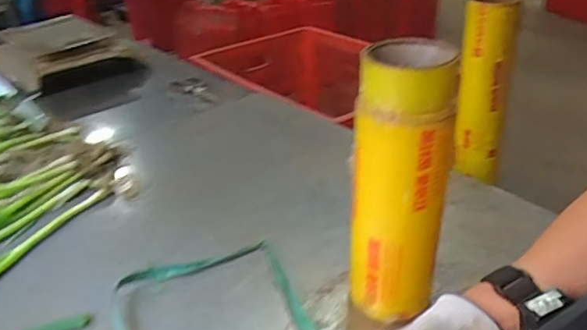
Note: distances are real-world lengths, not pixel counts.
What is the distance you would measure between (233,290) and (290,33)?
4.129 ft

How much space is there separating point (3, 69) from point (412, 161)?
144.0 centimetres

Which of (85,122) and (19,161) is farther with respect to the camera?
(85,122)

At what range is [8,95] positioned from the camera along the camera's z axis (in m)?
1.149

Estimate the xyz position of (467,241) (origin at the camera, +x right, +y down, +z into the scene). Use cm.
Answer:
(25.3, 11.1, 74.2)

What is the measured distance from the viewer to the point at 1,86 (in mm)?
1164

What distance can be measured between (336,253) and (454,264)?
0.163 metres

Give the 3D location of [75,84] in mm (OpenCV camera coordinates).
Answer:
(-598, -220, 1401)

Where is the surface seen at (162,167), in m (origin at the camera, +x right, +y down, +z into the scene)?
(-0.255, 0.005, 0.998)

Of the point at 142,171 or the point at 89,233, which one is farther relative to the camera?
the point at 142,171

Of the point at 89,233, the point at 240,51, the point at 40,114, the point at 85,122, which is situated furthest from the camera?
the point at 240,51

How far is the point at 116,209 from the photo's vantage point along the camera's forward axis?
84.3 centimetres

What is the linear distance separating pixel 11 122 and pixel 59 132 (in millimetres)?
95

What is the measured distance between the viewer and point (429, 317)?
390mm

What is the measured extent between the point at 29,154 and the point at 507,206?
838 millimetres

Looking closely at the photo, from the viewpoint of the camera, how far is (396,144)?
479 mm

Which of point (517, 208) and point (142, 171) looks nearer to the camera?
point (517, 208)

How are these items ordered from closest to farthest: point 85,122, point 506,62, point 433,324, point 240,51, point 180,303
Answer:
1. point 433,324
2. point 180,303
3. point 506,62
4. point 85,122
5. point 240,51

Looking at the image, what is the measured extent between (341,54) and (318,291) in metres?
1.349

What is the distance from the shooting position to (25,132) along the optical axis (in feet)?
3.370

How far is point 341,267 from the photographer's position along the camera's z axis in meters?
0.693

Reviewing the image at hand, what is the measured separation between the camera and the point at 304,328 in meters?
0.602

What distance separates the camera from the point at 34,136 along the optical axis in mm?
1030
